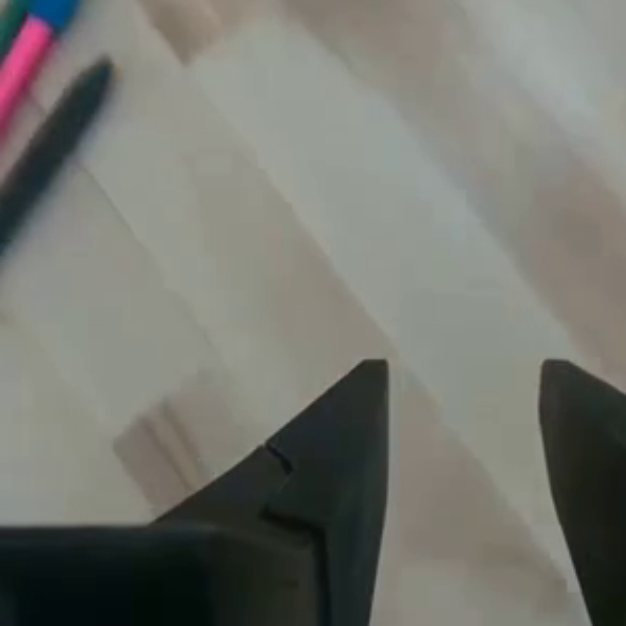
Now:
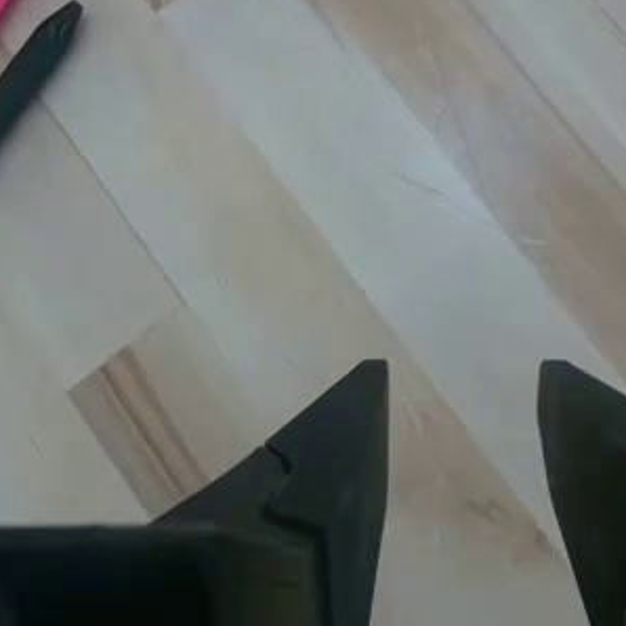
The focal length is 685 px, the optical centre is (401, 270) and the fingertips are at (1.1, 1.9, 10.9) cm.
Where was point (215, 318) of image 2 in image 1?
[248, 370]
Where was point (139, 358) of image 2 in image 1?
[176, 408]
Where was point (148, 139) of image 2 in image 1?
[179, 194]
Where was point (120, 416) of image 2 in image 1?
[162, 466]
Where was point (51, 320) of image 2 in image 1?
[91, 372]
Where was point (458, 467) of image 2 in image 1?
[477, 509]
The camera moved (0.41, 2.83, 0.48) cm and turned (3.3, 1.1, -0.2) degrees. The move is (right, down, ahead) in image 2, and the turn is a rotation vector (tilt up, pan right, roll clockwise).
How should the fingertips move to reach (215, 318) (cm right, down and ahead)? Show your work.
In image 1: (248, 370)
Lens distortion: small
Corrected for the turn = (248, 370) rotated by (-3.3, -1.1, 0.2) degrees = (232, 411)
Shift in y = 411 - 318 = 93 px
Pixels from centre = 411 - 270 = 141 px
Depth = (focal length × move down - pixels from centre × move ahead) / shift = (685 × 2.83 - 141 × 0.48) / 93 = (1938.55 - 67.68) / 93 = 1870.87 / 93 = 20.1 cm
Right of the camera = (x - centre x) × depth / focal length = (215 - 401) × 20.1 / 685 = -5.5 cm
Down from the camera = (y - centre y) × depth / focal length = (318 - 270) × 20.1 / 685 = 1.4 cm
From the fingertips = (right, down, depth) - fingertips = (-5.5, 1.4, 20.1) - (1.1, 1.9, 10.9) = (-6.6, -0.5, 9.2) cm
Between the fingers? no
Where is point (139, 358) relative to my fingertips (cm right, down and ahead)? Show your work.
In image 1: (176, 408)
Lens distortion: small
Corrected for the turn = (176, 408) rotated by (-3.3, -1.1, 0.2) degrees = (158, 450)
Shift in y = 450 - 358 = 92 px
Pixels from centre = 450 - 270 = 180 px
Depth = (focal length × move down - pixels from centre × move ahead) / shift = (685 × 2.83 - 180 × 0.48) / 92 = (1938.55 - 86.4) / 92 = 1852.15 / 92 = 20.1 cm
Right of the camera = (x - centre x) × depth / focal length = (139 - 401) × 20.1 / 685 = -7.7 cm
Down from the camera = (y - centre y) × depth / focal length = (358 - 270) × 20.1 / 685 = 2.6 cm
From the fingertips = (right, down, depth) - fingertips = (-7.7, 2.6, 20.1) - (1.1, 1.9, 10.9) = (-8.8, 0.7, 9.2) cm
Between the fingers? no
